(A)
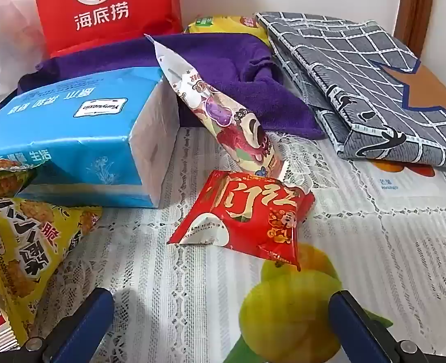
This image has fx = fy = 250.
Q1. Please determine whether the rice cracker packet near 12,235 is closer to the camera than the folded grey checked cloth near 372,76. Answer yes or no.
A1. Yes.

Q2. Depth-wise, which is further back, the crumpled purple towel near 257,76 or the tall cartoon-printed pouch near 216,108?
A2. crumpled purple towel

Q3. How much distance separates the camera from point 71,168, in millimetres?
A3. 115

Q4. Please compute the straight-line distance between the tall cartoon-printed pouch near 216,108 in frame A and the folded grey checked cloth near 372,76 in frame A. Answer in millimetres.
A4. 250

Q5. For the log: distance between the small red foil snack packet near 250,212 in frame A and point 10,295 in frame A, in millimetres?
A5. 116

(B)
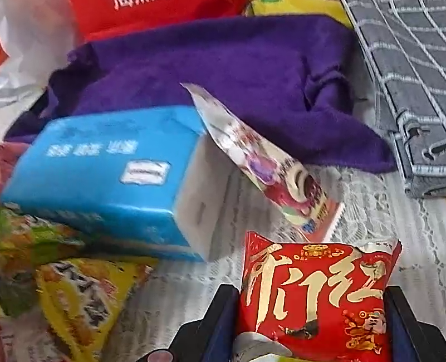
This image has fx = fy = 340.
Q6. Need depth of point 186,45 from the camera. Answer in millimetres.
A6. 407

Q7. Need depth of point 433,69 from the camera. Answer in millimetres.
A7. 244

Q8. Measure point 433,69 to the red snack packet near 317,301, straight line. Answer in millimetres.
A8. 251

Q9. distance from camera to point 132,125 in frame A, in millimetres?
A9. 107

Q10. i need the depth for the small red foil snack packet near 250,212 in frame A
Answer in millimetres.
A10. 111

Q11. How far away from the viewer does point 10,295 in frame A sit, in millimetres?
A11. 71

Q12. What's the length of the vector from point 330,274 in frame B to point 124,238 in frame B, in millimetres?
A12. 137

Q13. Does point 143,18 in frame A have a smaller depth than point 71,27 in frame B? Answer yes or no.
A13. Yes.

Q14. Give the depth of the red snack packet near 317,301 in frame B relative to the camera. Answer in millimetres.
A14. 92

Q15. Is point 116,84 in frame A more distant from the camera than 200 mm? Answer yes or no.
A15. No.

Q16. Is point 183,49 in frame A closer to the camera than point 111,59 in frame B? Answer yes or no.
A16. Yes.

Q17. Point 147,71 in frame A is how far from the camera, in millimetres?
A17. 148

